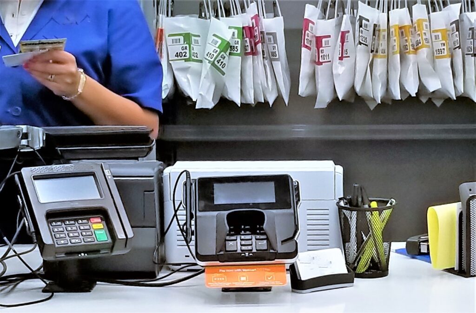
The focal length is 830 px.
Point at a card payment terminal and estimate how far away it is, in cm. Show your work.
Pixel: (75, 211)
Edges: (20, 176), (129, 247)
Size in pixels = √((129 - 20)² + (247 - 176)²) = 130 px
Actual size ≈ 22.6 cm
Distance from the camera = focal length · actual size / size in pixels = 830 · 22.6 / 130 = 144.3 cm
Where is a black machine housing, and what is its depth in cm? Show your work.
Pixel: (246, 219)
Edges: (195, 222), (297, 216)
Size in pixels = √((297 - 195)² + (222 - 216)²) = 102 px
Actual size ≈ 18.7 cm
Distance from the camera = focal length · actual size / size in pixels = 830 · 18.7 / 102 = 152.2 cm
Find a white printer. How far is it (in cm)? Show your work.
Pixel: (310, 209)
Edges: (164, 203), (342, 195)
Size in pixels = √((342 - 164)² + (203 - 195)²) = 178 px
Actual size ≈ 37.2 cm
Distance from the camera = focal length · actual size / size in pixels = 830 · 37.2 / 178 = 173.5 cm
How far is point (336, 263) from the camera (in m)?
1.574
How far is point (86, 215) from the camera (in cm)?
144.6
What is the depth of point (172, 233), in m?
1.716
